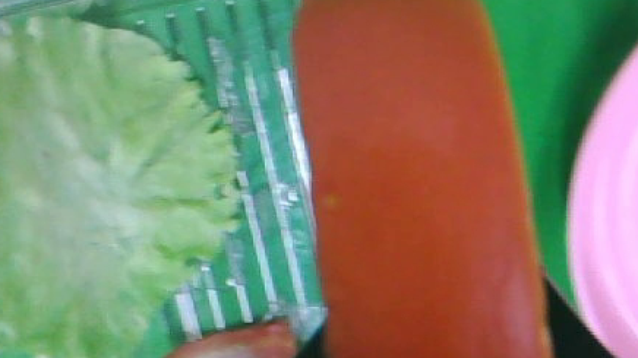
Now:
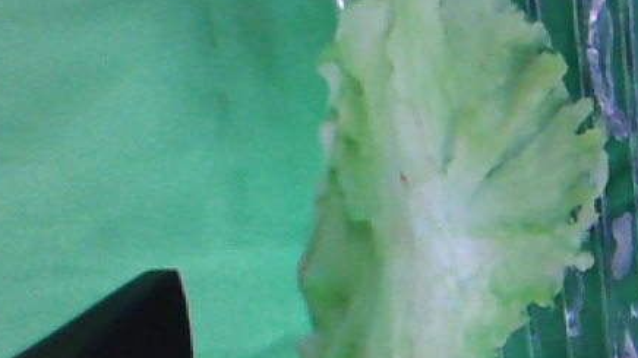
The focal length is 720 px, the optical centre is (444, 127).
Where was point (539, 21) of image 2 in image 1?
[181, 59]
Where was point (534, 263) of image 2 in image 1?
[196, 229]
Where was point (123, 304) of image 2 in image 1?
on the gripper
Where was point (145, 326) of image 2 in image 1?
on the gripper
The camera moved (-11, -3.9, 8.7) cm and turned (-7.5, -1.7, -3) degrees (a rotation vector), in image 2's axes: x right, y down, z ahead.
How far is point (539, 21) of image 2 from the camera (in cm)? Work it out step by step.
In image 1: (181, 59)
Lens distortion: small
Without the rotation = (181, 59) rotated by (7.5, 1.7, 3) degrees = (206, -50)
Parallax in x = 206 - 539 = -333 px
Pixels from centre = 206 - 444 = -238 px
Depth = (focal length × move right - pixels from centre × move ahead) / parallax = (720 × (-11) - (-238) × 8.7) / (-333) = (-7920 - (-2070.6)) / (-333) = -5849.4 / (-333) = 17.6 cm
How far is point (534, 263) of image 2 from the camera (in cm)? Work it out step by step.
In image 1: (196, 229)
Lens distortion: small
Without the rotation = (196, 229) rotated by (7.5, 1.7, 3) degrees = (219, 121)
Parallax in x = 219 - 534 = -315 px
Pixels from centre = 219 - 444 = -225 px
Depth = (focal length × move right - pixels from centre × move ahead) / parallax = (720 × (-11) - (-225) × 8.7) / (-315) = (-7920 - (-1957.5)) / (-315) = -5962.5 / (-315) = 18.9 cm
